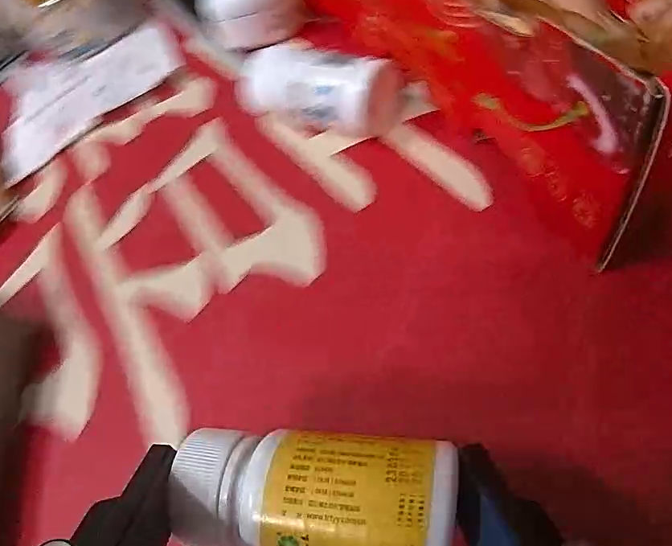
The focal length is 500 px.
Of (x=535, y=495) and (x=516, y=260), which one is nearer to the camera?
(x=535, y=495)

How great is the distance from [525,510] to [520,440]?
7.6cm

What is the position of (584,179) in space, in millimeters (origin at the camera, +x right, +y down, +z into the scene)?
(87, -35, 156)

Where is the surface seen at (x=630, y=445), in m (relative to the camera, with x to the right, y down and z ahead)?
(0.103, 0.056, 0.141)

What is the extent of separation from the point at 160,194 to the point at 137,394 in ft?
0.37

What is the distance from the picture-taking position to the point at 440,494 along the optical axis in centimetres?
8.6

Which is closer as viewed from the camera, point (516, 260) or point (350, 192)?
point (516, 260)

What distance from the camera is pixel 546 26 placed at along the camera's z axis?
0.13 metres

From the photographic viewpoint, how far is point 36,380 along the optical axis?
204mm

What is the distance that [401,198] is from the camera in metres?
0.22

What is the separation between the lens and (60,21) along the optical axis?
0.34 metres

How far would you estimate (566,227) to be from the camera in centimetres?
18.5

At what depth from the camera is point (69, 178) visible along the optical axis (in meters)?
0.28

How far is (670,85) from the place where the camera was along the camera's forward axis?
0.10 meters

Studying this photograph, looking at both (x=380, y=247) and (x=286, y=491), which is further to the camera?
(x=380, y=247)

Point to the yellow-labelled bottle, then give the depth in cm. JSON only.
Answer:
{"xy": [329, 515], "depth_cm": 8.6}

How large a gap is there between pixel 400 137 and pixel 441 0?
78 mm

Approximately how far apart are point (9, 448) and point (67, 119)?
24.3 centimetres
